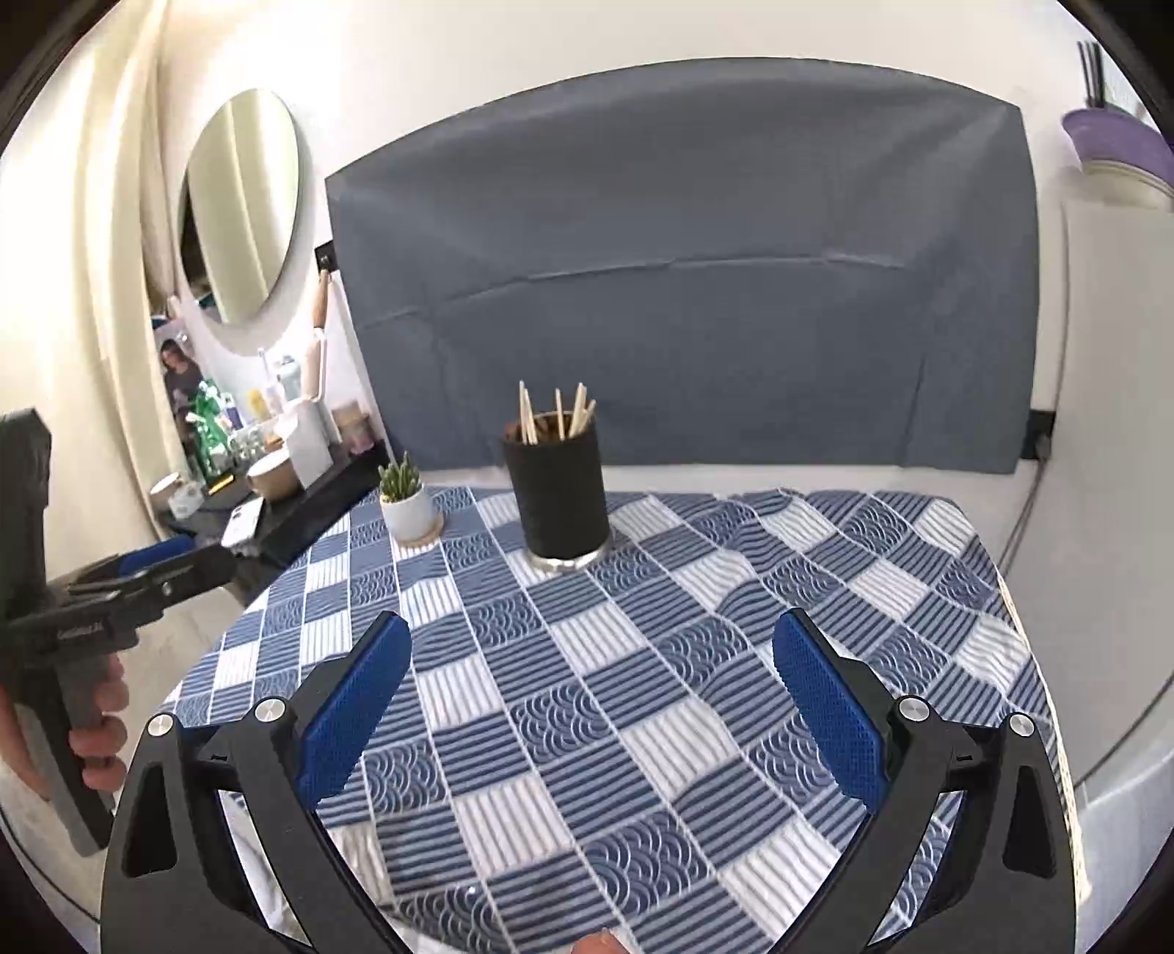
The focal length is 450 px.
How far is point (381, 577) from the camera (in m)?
0.566
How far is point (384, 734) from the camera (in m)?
0.346
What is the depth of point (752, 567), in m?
0.478
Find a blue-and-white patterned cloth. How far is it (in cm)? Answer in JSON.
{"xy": [593, 750], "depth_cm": 32.2}
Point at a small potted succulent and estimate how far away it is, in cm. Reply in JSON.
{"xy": [409, 514], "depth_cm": 59.8}
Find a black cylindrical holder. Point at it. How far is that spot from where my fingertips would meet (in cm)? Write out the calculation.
Where the fingertips would meet: at (588, 614), depth ≈ 12.9 cm
Black cylindrical holder: at (556, 478), depth ≈ 48.1 cm
Forward = object depth − fingertip depth = 48.1 − 12.9 = 35.2 cm
Right of the fingertips ≈ -3.1 cm
Down from the fingertips ≈ -4.8 cm
Distance = √(forward² + right² + down²) = √(35.2² + (-3.1)² + (-4.8)²) = 35.7 cm
